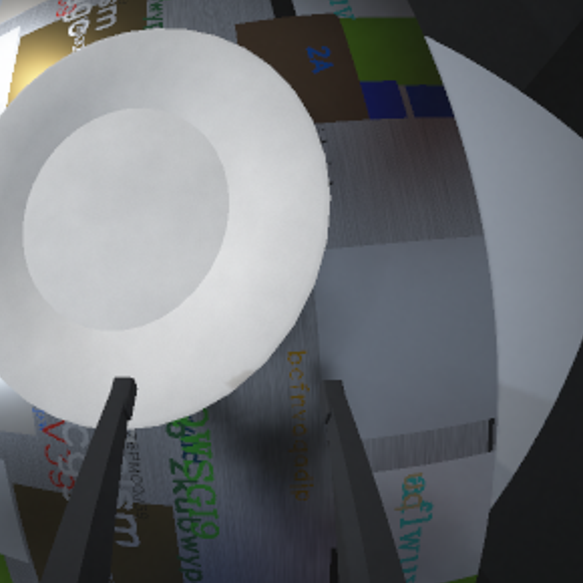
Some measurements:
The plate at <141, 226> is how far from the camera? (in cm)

It's 17.4 cm away.

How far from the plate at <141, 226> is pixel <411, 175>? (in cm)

Looks like 13.5 cm.

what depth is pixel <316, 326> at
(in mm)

It's roughly 173 mm from the lens.

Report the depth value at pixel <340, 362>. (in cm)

Around 17.1 cm.

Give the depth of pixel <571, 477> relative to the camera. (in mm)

Roughly 959 mm from the viewpoint.

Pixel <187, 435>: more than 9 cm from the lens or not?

yes

